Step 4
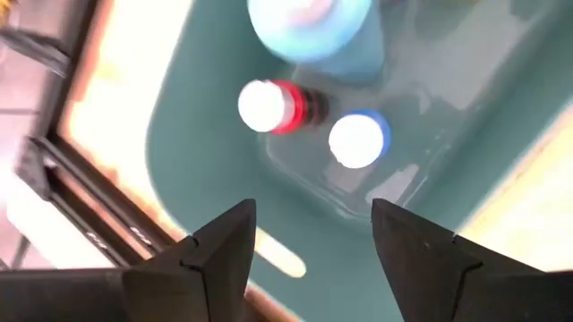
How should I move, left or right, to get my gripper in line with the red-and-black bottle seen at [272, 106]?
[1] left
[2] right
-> [1]
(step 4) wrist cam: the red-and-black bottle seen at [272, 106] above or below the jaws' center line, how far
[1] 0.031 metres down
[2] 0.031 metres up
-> [2]
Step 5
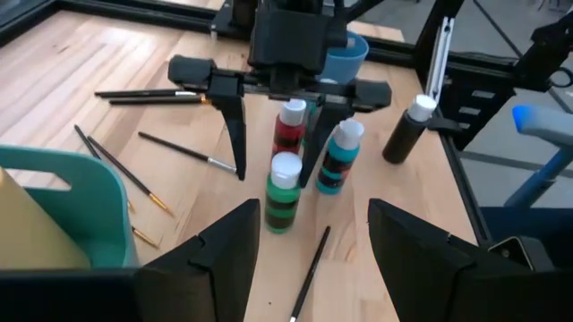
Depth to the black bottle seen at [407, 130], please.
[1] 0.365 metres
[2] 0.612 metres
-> [1]
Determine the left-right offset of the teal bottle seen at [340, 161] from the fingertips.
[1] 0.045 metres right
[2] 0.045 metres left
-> [1]
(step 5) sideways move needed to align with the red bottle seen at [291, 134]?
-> 0.008 metres left
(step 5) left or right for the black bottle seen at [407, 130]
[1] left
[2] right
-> [2]
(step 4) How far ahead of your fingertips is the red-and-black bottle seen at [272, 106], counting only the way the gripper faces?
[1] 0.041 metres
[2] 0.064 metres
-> [2]
